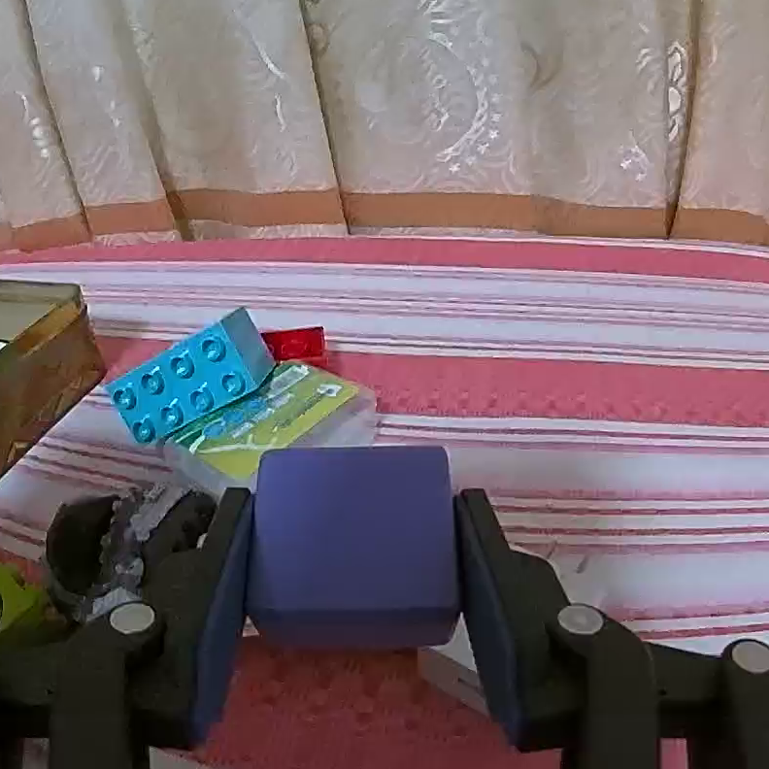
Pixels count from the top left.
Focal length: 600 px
the purple block at (351, 529) vs the blue block at (222, 362) farther: The blue block
required jaw opening for the blue block at (222, 362): 0.030 m
Euclidean the purple block at (351, 529)–the blue block at (222, 362): 0.140 m
